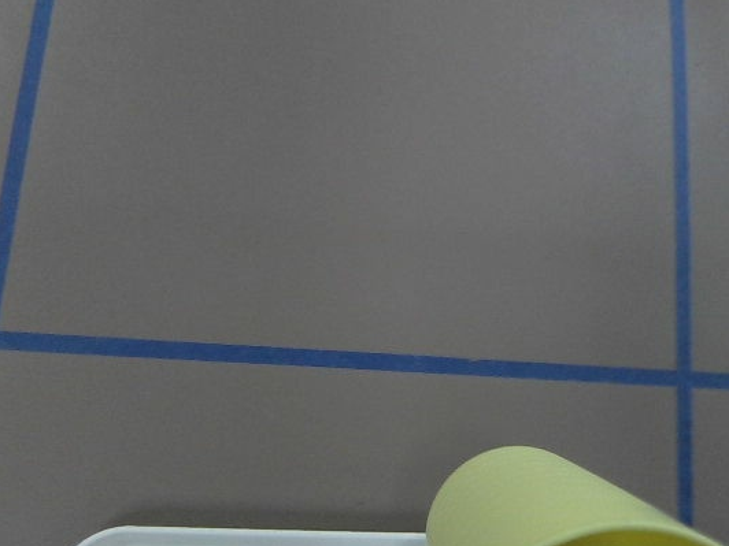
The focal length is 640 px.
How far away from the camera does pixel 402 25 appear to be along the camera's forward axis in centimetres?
37.4

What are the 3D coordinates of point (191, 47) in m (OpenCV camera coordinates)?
(-0.096, -0.126, 0.364)

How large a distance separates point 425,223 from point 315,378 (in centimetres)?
10.4

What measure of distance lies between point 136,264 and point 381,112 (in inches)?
6.20

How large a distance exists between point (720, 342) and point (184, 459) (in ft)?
0.983

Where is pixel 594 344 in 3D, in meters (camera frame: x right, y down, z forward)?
(0.127, 0.040, 0.348)

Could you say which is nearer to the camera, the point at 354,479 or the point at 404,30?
the point at 354,479

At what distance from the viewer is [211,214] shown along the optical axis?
0.348 m

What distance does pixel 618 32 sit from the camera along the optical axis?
382 millimetres

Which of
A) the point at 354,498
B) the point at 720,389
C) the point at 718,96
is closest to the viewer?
the point at 354,498

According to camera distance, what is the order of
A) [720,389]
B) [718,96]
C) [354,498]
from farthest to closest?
[718,96] → [720,389] → [354,498]

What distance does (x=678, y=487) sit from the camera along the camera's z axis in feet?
1.105

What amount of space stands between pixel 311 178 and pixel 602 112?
0.175m

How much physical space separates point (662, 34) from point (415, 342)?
0.242 m

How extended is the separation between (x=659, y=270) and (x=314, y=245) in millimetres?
197

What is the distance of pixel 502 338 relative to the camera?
34.5 cm

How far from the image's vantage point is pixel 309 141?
0.358m

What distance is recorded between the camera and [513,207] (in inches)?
14.14

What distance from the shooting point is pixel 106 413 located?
1.069 ft

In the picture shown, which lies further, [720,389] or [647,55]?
[647,55]

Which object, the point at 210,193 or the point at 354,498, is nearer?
the point at 354,498

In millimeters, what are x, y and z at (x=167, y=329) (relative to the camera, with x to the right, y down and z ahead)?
(-102, 29, 335)

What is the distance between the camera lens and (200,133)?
35.5cm
